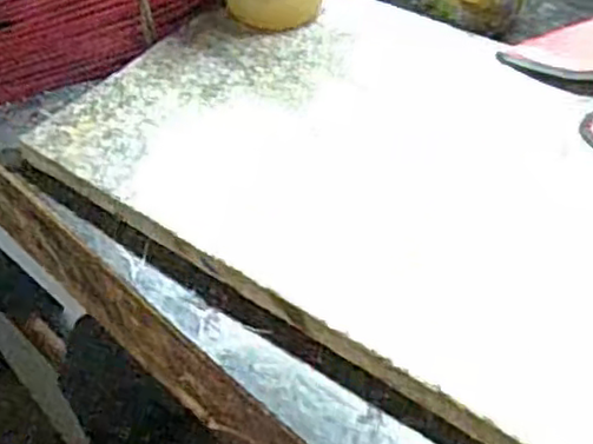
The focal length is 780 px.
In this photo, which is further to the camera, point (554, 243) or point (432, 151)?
point (432, 151)

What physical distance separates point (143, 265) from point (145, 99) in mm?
127

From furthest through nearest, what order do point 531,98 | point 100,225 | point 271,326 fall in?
point 531,98 → point 100,225 → point 271,326

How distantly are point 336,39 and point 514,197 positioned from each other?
0.578 feet

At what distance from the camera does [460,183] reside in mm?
474

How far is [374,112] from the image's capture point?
0.51 meters

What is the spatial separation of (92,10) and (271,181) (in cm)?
19.2

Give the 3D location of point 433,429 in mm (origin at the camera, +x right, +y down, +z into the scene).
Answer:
(61, 94, 380)

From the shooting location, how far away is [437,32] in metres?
0.56

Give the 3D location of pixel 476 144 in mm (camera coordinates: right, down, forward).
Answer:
(110, -49, 494)

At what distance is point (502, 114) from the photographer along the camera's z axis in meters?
0.51

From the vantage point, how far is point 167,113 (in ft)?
1.64

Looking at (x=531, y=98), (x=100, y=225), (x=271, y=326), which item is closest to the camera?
(x=271, y=326)

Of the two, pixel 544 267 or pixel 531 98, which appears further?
pixel 531 98

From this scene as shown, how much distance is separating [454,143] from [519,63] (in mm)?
88

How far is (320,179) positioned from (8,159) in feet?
0.68

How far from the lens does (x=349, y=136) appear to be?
495 mm

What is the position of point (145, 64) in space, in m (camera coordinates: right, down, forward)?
(-0.107, -0.112, 0.537)

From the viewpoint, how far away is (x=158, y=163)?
0.47 meters

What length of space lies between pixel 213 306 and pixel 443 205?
145 mm

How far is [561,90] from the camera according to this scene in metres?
0.52

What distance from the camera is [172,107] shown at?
50.4 cm

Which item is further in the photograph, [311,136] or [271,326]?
[311,136]
